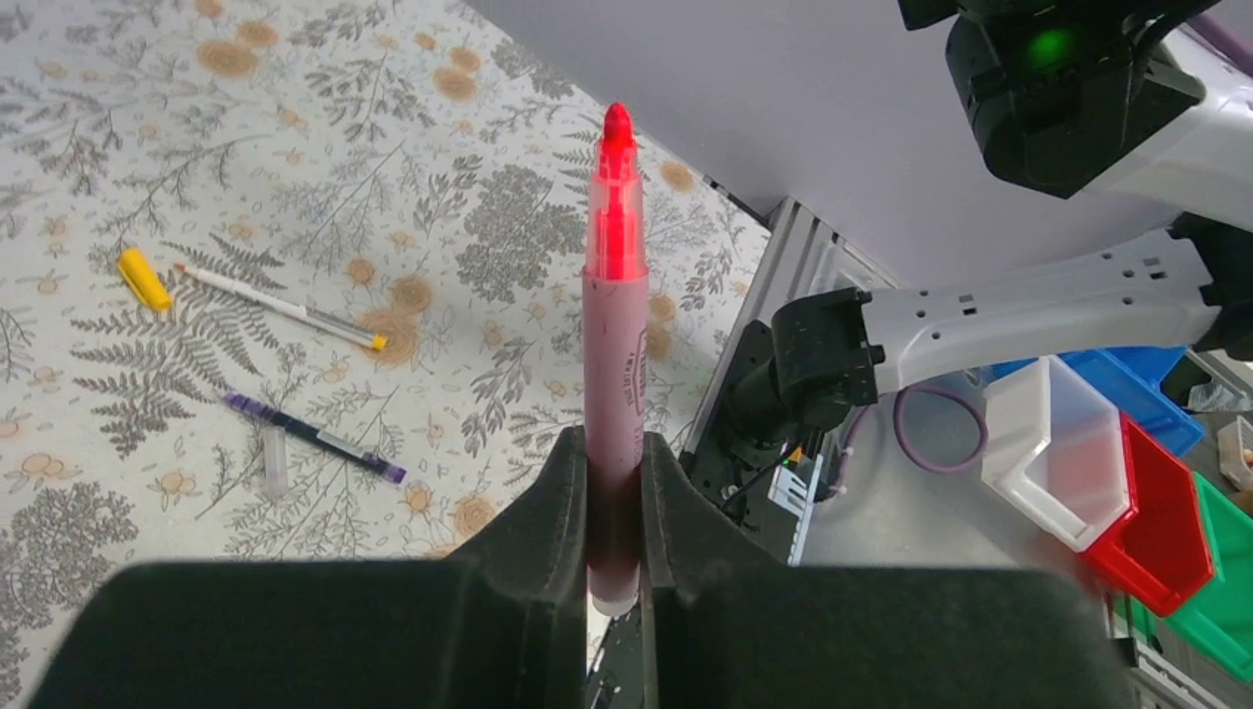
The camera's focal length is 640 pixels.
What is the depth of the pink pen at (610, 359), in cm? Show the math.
Actual span: about 1.0 cm
Endpoints: (584, 359), (643, 359)
Apparent span = 643 - 584 = 59 px
Depth = focal length * actual span / apparent span = 640 * 1.0 / 59 = 10.8 cm
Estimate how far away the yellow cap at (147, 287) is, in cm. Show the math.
Actual span: about 4.4 cm
Endpoints: (123, 252), (163, 310)
Apparent span = sqrt((163 - 123)^2 + (310 - 252)^2) = 70 px
Depth = focal length * actual span / apparent span = 640 * 4.4 / 70 = 40.2 cm
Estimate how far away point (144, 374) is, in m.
0.368
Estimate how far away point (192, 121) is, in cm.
45.4
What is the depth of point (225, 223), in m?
0.431
